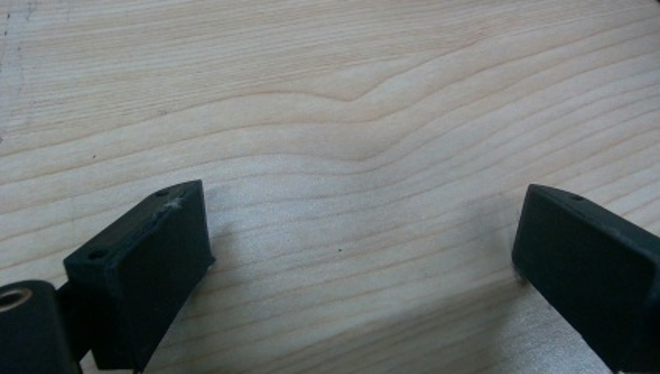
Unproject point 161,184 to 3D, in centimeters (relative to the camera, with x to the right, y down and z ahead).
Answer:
(-5.6, -0.1, 11.1)

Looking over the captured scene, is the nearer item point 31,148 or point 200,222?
point 200,222

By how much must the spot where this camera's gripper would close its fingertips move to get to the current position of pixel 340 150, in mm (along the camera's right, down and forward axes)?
(-6, -20, 2)

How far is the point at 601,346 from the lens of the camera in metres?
0.063

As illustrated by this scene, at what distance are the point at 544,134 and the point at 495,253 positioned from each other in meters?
0.049

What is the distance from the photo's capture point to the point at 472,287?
0.097 m

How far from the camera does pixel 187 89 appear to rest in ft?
0.414

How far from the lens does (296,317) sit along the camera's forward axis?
3.71 inches

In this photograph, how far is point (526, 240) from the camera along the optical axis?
82 millimetres

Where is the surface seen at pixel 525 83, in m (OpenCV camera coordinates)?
(0.074, -0.039, 0.127)

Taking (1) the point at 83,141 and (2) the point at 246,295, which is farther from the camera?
(1) the point at 83,141

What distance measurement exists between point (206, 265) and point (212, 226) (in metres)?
0.015

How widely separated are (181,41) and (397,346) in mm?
137

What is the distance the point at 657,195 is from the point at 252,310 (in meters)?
0.132

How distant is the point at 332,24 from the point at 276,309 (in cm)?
11.2

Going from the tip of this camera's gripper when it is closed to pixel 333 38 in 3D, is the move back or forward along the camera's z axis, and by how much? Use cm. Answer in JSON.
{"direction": "forward", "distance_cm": 2.3}

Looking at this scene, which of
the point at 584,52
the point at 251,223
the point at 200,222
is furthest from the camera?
the point at 584,52

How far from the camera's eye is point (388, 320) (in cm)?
9.4

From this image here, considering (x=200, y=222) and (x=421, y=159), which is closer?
(x=200, y=222)

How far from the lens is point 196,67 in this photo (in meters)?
0.131

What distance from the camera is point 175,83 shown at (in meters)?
0.128

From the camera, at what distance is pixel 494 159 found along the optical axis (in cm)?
11.4

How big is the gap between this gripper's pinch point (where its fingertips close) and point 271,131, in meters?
0.041

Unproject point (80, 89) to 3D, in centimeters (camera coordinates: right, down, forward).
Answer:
(-9.5, -3.7, 12.7)

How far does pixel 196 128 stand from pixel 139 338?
0.251ft

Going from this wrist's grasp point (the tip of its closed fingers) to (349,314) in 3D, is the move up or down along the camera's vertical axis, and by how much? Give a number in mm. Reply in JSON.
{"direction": "down", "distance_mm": 28}

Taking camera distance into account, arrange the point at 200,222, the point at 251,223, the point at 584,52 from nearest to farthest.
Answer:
1. the point at 200,222
2. the point at 251,223
3. the point at 584,52
